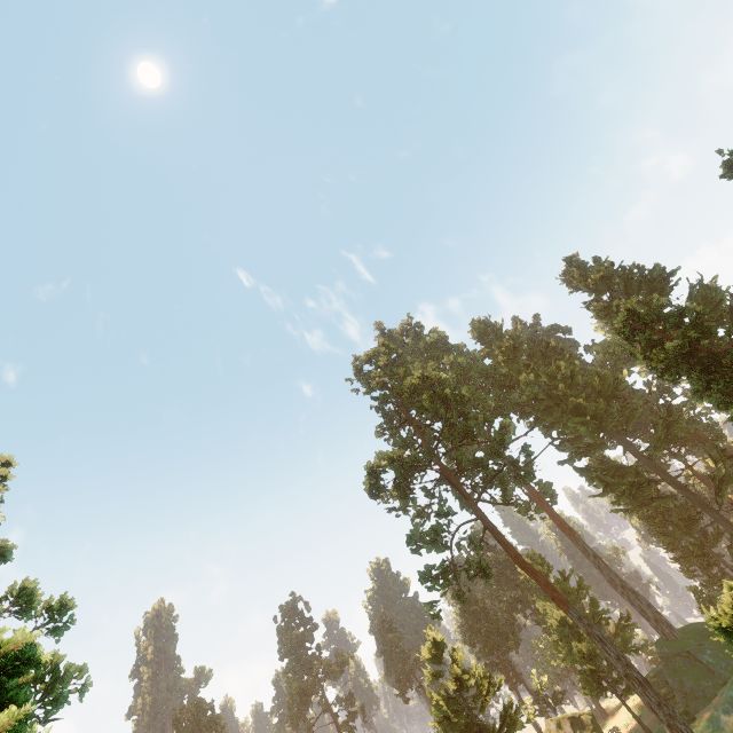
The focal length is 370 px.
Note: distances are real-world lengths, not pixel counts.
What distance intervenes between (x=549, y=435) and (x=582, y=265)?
82.1 ft

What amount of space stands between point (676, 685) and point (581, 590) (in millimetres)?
13201

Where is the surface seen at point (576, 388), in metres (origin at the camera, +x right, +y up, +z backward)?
(29.53, -3.14, -51.50)

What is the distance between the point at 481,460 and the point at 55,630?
111ft

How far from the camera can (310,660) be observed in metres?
63.9

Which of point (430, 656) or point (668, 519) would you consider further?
point (668, 519)

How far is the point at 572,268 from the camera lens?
53.3 metres

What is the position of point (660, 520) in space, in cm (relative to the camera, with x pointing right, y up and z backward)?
(3905, -2048, -4872)

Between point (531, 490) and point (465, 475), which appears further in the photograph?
point (531, 490)

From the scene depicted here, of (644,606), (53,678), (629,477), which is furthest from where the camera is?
(629,477)

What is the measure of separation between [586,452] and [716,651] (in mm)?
22434

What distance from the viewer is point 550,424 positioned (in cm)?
4962

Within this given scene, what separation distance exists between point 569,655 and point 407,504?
24644 millimetres

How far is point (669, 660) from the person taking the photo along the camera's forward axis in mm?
35188

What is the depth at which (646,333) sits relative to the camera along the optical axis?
88.8 ft

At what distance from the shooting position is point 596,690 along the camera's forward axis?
118 ft

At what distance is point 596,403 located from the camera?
45812mm

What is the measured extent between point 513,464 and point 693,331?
69.7 feet

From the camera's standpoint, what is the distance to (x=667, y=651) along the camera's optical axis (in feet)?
116

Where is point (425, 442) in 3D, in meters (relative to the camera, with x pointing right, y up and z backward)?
(6.87, -8.87, -42.69)

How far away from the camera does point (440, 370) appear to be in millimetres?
56594

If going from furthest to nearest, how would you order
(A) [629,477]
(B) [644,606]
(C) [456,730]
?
(A) [629,477] > (B) [644,606] > (C) [456,730]

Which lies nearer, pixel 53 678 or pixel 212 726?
pixel 53 678
